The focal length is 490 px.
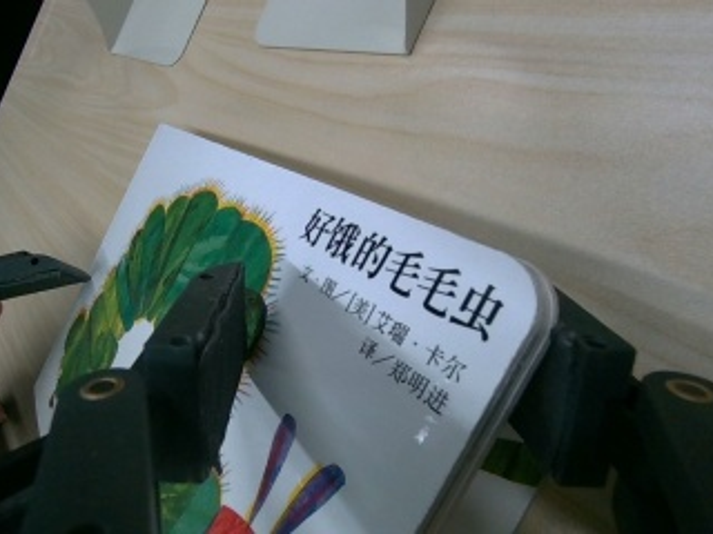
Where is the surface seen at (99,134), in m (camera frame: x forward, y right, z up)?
(0.267, -0.148, 0.076)

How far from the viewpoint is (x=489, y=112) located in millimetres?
129

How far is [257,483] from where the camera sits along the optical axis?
92 millimetres

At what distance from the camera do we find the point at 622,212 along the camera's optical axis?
106 millimetres

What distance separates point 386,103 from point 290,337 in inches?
3.40

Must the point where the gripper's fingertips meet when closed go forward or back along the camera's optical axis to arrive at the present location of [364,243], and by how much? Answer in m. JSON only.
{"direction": "back", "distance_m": 0.021}

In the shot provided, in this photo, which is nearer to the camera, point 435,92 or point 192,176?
point 435,92

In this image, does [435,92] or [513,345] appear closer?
[513,345]

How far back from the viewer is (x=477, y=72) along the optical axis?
134 mm

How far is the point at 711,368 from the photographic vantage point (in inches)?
3.62

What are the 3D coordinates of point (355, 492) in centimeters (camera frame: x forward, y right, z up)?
(7.9, 0.0, -3.7)

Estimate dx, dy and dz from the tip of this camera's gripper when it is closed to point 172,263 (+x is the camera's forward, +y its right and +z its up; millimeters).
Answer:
(44, -61, 8)

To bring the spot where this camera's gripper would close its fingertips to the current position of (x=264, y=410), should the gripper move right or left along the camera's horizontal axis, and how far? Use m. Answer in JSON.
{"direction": "left", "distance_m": 0.019}

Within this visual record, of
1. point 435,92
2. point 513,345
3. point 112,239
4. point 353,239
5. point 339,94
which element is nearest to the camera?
point 513,345

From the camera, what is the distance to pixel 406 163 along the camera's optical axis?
14.0cm

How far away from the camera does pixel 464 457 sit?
0.071 meters

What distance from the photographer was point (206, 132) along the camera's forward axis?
204 millimetres

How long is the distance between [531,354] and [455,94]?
8.8 cm

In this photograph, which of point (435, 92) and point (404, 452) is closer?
point (404, 452)

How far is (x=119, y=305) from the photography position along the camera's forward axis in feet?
0.561

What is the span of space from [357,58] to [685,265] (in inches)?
4.45

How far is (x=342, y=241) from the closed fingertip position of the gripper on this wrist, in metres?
0.021

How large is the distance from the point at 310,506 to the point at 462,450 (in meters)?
0.030

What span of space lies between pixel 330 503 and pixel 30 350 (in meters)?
0.246

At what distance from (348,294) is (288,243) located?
0.026m

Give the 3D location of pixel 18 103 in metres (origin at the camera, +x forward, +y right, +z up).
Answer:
(0.372, -0.275, 0.134)

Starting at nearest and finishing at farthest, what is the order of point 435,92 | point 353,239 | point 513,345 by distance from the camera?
point 513,345
point 353,239
point 435,92
